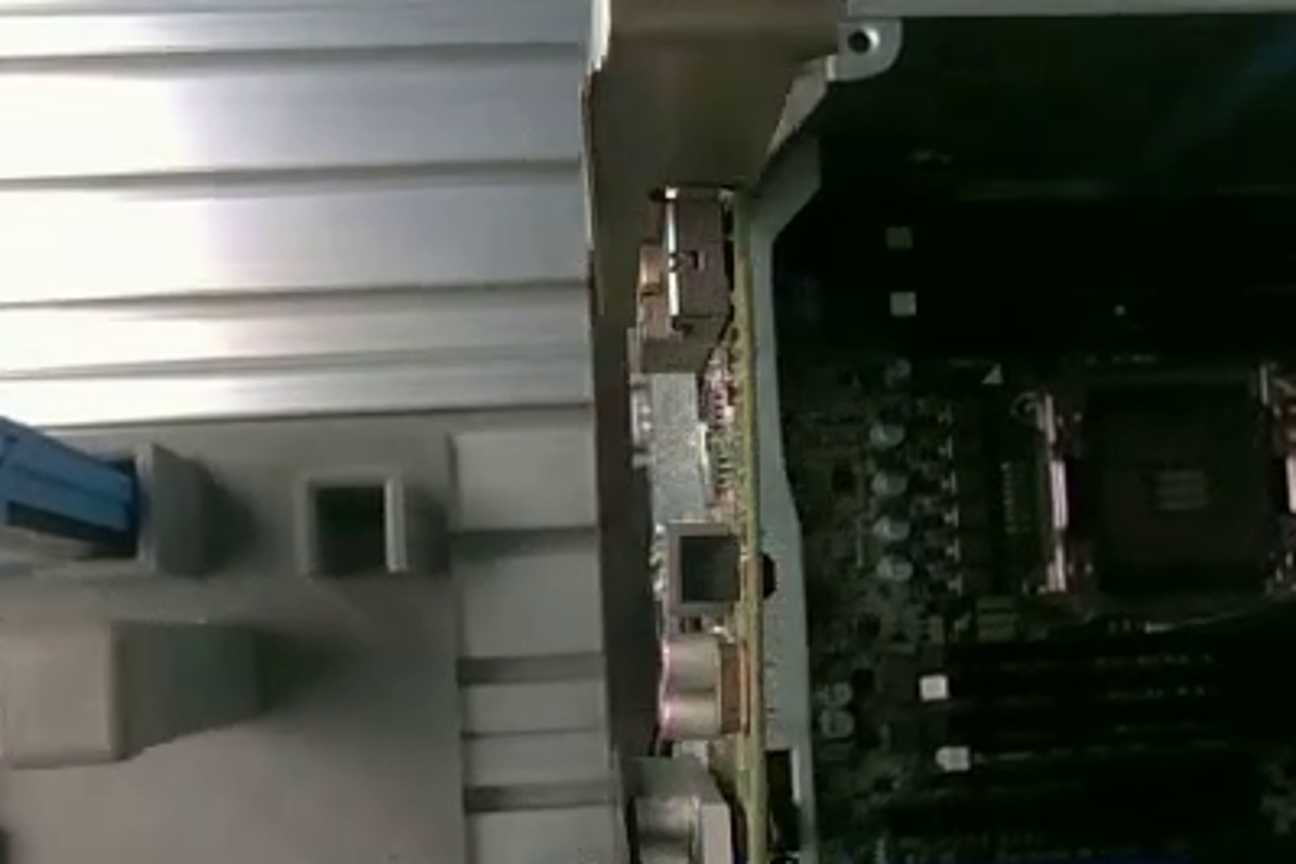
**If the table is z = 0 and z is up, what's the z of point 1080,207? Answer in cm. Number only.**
1.6

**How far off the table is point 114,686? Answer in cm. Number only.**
14.2

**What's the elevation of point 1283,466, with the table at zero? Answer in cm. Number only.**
1.5

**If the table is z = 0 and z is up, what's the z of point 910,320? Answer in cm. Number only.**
1.6

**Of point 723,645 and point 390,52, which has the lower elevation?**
point 390,52

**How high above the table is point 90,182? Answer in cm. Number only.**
0.0

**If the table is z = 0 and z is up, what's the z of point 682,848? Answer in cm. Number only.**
26.4

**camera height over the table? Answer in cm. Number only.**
40.3

